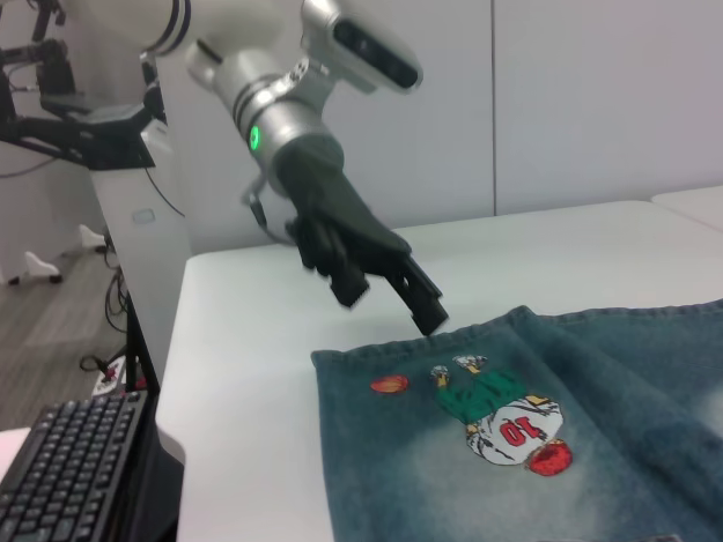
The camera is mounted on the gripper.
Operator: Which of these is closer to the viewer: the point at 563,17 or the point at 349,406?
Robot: point at 349,406
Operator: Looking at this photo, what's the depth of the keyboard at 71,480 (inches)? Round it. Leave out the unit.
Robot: 29
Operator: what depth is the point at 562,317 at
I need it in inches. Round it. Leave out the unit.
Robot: 23
